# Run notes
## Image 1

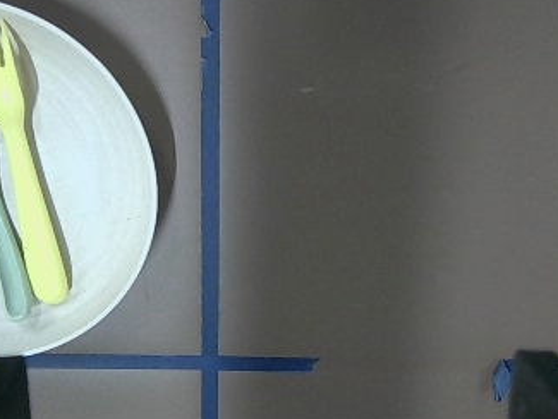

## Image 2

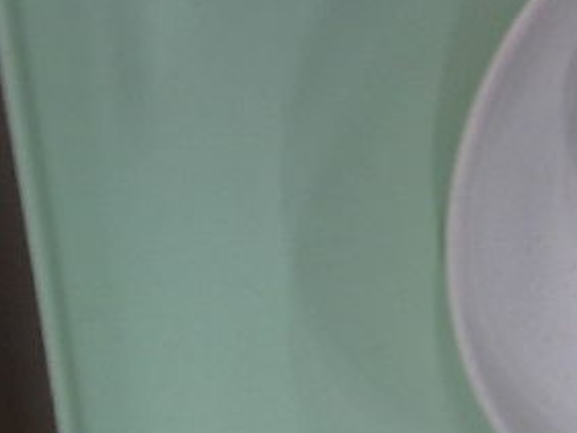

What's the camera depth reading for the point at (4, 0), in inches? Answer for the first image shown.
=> Depth: 15.7 in.
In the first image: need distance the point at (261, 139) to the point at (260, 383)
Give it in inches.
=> That's roughly 5.9 in.
